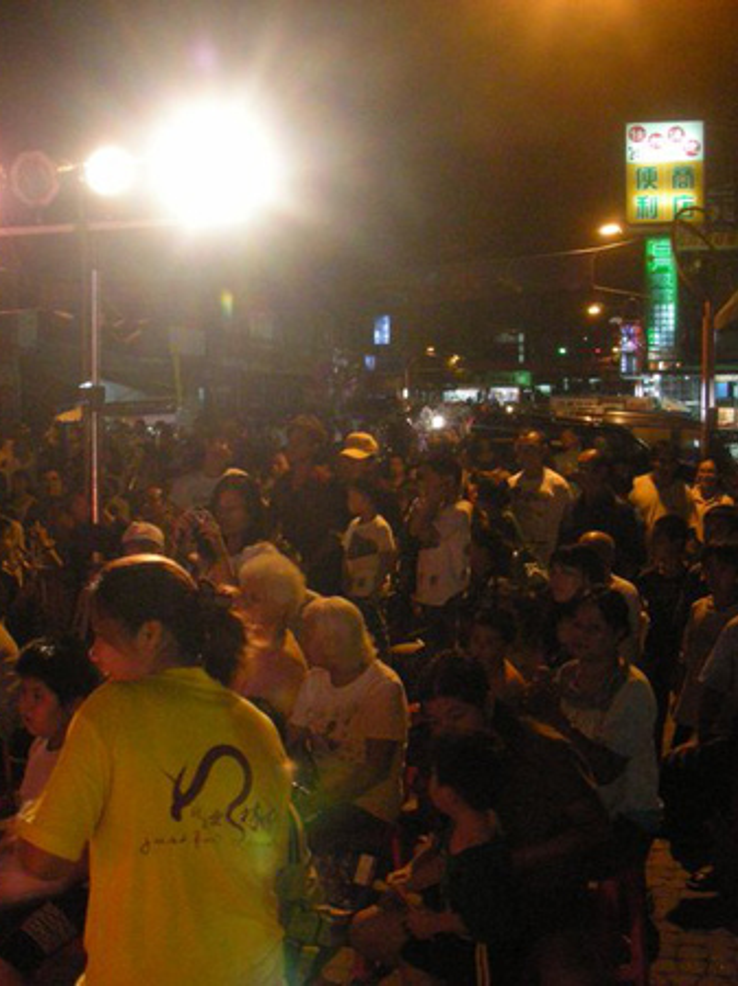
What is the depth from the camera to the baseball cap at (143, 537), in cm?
589.1
